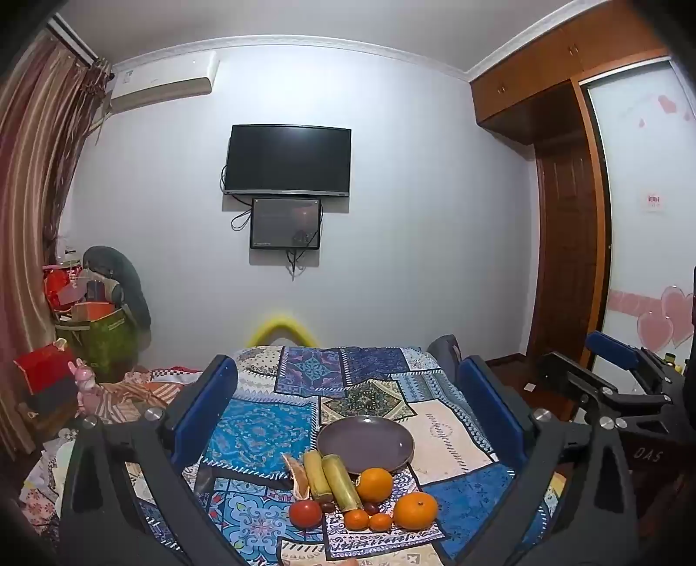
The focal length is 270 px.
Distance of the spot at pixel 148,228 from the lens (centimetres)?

128.9

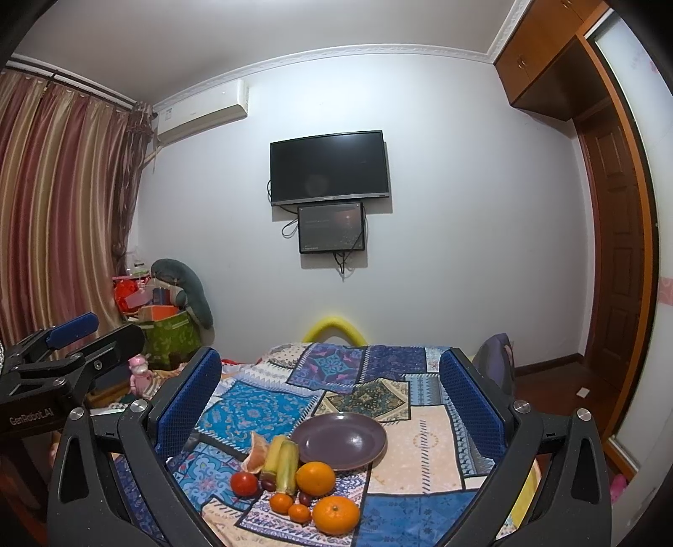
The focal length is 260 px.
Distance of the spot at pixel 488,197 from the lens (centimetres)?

138.5

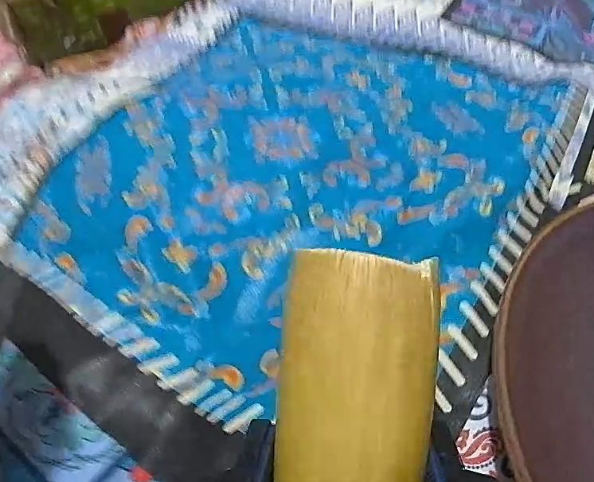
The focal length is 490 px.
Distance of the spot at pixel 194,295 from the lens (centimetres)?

19.1

